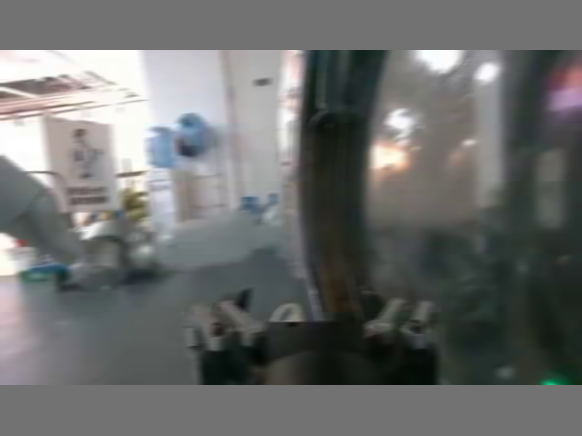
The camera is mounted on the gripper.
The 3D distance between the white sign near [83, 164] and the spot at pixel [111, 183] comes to 0.3 meters.
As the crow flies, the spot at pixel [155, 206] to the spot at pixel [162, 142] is 0.6 meters.
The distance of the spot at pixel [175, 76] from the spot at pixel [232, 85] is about 0.6 meters.
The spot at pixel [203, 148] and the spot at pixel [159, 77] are 0.9 meters apart.
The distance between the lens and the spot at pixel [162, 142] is 2.9 meters.
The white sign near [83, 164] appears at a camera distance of 2.8 meters.
